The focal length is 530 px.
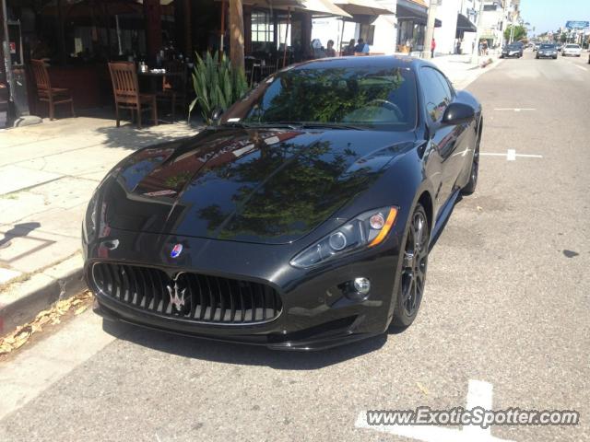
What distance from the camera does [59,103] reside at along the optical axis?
9.89 metres

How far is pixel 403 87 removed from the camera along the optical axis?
405cm

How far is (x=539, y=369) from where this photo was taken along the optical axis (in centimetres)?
285

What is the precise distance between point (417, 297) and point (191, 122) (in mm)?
7742

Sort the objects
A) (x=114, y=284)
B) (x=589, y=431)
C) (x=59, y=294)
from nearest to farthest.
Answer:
(x=589, y=431) → (x=114, y=284) → (x=59, y=294)

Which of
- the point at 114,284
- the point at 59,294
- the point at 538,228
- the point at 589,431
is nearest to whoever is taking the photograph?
the point at 589,431

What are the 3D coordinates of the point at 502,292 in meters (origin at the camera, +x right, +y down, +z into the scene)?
(1.47, 0.50, 3.75)

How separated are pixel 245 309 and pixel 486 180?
508 centimetres

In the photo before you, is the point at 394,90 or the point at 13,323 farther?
the point at 394,90

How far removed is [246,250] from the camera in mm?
2564

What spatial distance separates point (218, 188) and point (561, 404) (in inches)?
82.0

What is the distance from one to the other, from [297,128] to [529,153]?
597 centimetres

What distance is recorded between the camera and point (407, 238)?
9.91 ft

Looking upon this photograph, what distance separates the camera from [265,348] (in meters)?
2.78

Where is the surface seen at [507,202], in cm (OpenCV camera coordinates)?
(236, -21, 590)

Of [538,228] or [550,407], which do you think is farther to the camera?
[538,228]

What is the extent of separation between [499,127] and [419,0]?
33.2m

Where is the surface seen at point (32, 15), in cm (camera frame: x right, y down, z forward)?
(-491, -386, 996)

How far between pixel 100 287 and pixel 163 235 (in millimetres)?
550

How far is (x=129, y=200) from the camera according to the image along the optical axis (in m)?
3.08

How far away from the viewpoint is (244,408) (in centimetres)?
257

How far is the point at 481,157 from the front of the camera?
323 inches

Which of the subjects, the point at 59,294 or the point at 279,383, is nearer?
the point at 279,383
